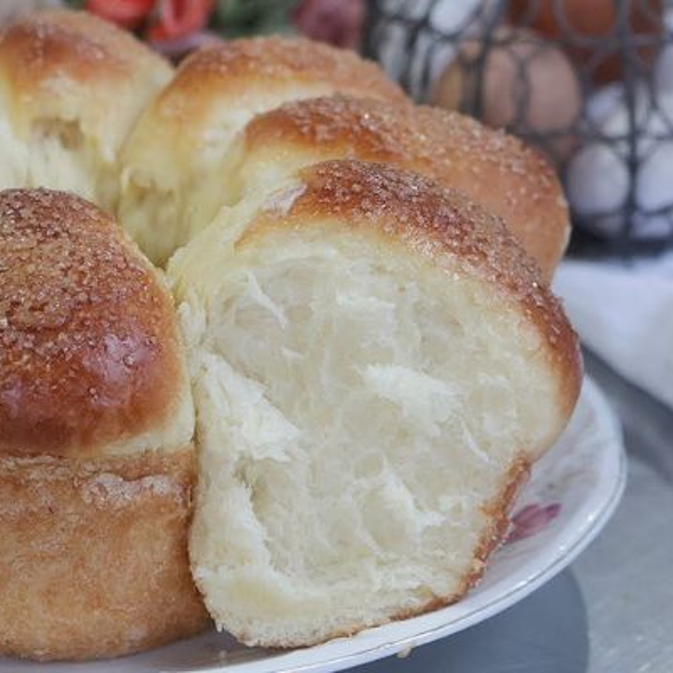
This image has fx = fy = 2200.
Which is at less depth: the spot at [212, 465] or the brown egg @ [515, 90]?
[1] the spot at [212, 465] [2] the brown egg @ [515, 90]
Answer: 1
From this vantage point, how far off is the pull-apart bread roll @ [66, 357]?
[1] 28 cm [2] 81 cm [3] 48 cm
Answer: 3
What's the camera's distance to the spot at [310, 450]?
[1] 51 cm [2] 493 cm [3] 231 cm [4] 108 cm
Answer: 1
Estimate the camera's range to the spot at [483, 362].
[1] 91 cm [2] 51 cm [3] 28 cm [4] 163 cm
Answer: 2
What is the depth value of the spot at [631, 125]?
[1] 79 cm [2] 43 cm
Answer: 1
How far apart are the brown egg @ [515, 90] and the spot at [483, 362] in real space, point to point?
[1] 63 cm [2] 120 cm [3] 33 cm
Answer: 3
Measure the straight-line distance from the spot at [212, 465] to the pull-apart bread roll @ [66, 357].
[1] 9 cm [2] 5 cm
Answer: 2
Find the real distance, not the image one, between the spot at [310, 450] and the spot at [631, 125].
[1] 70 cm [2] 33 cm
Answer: 2
